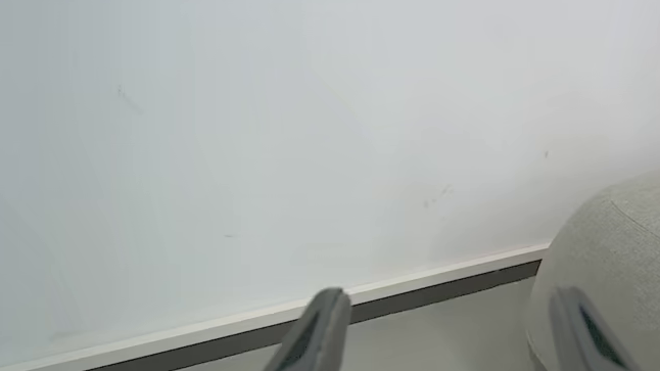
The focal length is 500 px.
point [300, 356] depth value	0.090 m
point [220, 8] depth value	0.544 m
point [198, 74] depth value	0.563 m
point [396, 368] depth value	0.698 m
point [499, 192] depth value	0.761 m
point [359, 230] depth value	0.711 m
